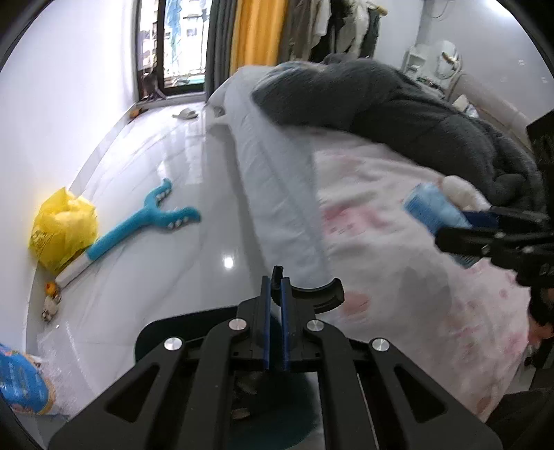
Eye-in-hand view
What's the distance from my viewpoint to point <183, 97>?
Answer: 1562 mm
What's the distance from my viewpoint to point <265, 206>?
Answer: 390 mm
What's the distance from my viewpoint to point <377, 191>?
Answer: 222 mm
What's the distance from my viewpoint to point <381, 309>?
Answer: 159 mm
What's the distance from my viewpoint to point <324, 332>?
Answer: 73 mm
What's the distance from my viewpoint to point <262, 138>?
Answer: 423 mm
